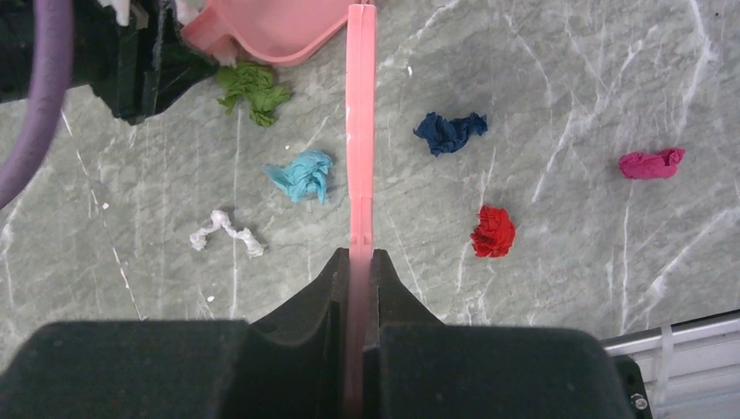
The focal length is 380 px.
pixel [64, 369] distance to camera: 3.2 centimetres
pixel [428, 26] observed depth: 32.3 centimetres
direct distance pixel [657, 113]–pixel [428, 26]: 20.3 centimetres
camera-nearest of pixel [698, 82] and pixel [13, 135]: pixel [698, 82]
